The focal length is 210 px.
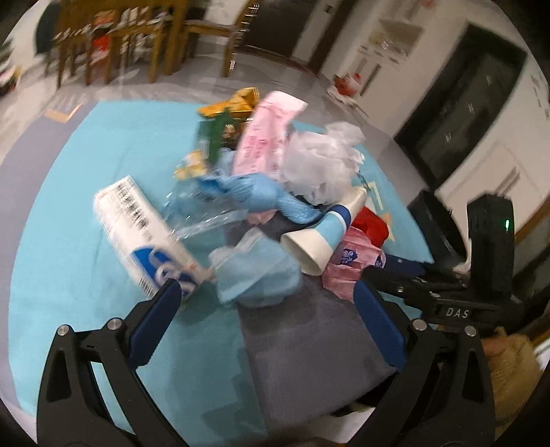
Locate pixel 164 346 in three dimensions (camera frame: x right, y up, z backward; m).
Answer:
(-0.087, -0.103, -0.138)

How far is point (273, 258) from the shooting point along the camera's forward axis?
178 mm

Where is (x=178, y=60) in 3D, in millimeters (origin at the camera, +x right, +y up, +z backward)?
(-695, 1242, -1160)

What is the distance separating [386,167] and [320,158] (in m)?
1.57

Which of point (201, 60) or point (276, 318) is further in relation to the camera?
point (201, 60)

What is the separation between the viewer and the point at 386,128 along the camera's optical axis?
2.04 metres

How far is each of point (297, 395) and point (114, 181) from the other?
308 millimetres

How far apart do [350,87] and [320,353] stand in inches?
110.74

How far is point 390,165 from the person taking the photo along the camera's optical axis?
1476 mm

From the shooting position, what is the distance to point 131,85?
3.084 feet

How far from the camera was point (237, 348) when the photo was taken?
159 mm

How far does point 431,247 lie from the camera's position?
1.141 feet

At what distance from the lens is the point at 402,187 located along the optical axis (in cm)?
132.8

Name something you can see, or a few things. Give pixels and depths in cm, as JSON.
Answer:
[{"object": "pale blue bag", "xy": [254, 275], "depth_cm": 16.6}]

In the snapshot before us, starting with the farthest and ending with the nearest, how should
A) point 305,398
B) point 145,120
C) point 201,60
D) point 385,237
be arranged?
point 201,60
point 145,120
point 385,237
point 305,398

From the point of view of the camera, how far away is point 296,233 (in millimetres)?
196

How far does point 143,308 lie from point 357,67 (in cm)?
317.2

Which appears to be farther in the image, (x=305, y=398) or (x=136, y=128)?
(x=136, y=128)
